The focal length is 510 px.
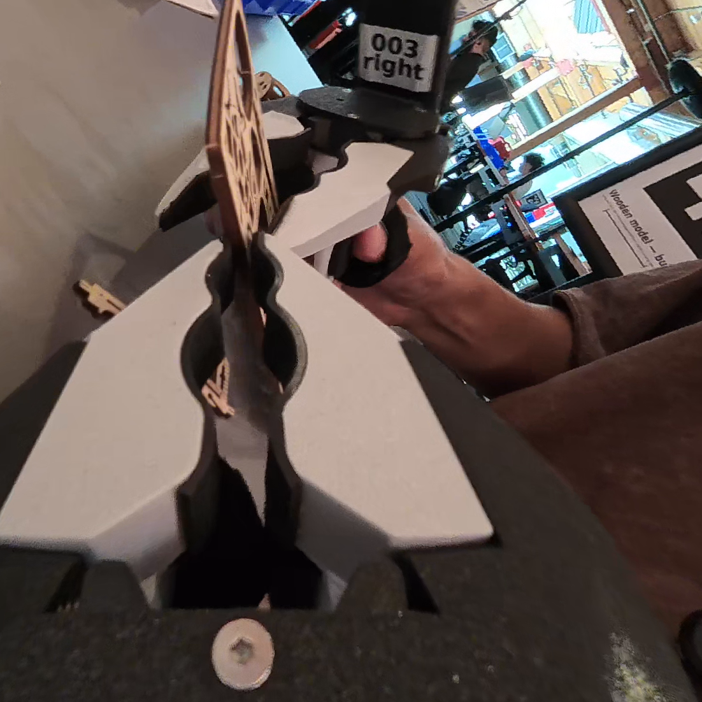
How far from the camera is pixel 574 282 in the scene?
802 mm

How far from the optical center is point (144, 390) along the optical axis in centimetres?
8.1

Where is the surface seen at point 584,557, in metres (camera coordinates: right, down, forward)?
(0.026, 0.024, 0.072)

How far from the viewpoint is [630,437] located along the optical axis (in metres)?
0.350

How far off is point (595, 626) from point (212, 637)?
0.041 metres

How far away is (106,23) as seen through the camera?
24.9 centimetres

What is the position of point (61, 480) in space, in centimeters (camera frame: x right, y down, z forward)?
(-4.0, 1.8, 6.6)

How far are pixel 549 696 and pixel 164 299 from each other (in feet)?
0.273

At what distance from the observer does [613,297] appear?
0.457 m

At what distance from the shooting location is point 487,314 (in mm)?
404

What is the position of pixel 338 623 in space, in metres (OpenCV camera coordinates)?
(-0.002, 0.027, 0.056)

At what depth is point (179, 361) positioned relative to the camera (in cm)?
8.7

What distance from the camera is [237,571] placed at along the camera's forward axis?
17.8cm

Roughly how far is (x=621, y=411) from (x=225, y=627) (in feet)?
1.161

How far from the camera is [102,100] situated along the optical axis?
21.7 centimetres
